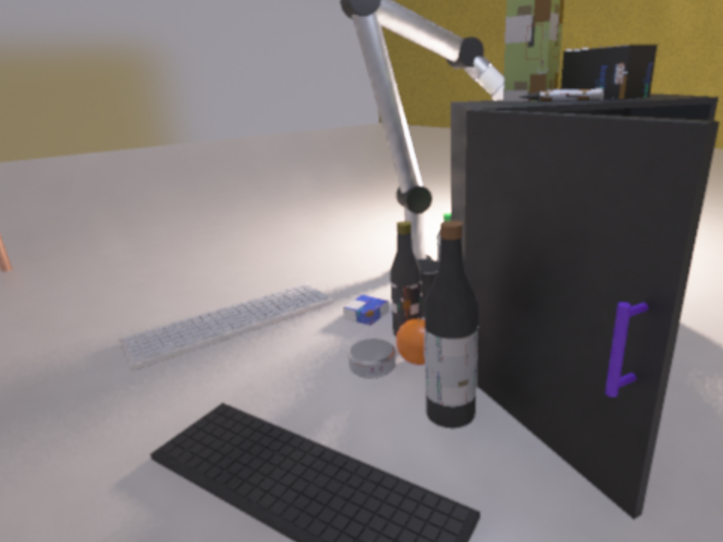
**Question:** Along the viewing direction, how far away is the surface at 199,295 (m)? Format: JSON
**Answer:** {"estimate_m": 1.225}

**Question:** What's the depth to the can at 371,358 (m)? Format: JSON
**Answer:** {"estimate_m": 0.828}

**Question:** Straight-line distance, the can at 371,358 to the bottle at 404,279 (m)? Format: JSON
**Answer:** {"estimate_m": 0.166}

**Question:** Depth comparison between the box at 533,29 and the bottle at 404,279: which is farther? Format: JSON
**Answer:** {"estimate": "bottle"}

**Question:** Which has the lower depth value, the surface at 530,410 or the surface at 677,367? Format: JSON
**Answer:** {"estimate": "surface at 530,410"}

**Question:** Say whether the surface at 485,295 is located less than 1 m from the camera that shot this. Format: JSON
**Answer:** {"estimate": true}

